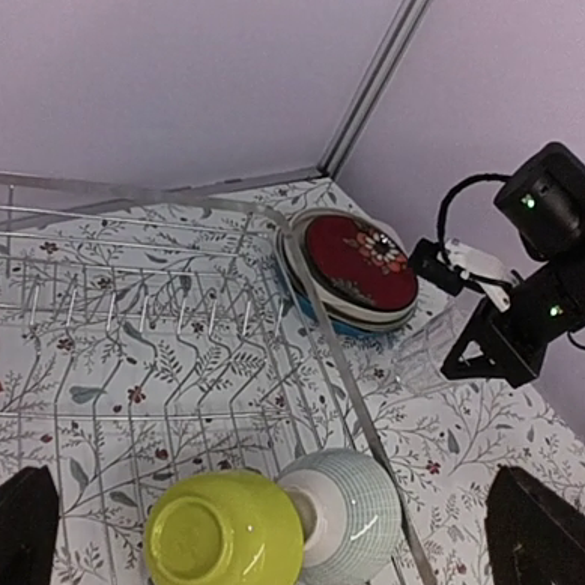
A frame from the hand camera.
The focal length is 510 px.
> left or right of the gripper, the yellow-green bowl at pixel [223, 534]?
left
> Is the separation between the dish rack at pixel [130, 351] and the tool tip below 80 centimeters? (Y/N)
Y
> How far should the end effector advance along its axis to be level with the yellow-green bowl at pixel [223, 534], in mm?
about 107 millimeters
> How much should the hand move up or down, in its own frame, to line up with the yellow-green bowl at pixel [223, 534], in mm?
down: 184 millimeters
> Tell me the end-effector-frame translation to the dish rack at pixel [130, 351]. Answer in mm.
left: 134 millimeters, down: 206 millimeters, forward: 314 millimeters
